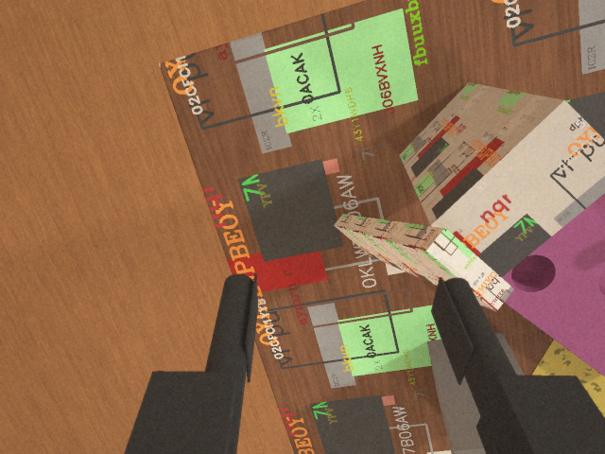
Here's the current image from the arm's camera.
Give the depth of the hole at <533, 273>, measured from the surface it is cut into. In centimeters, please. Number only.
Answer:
2.1
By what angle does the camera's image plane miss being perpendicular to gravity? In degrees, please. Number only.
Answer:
22
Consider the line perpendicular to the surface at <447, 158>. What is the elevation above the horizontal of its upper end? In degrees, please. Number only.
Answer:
0
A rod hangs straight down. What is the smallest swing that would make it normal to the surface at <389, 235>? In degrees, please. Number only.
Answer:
90
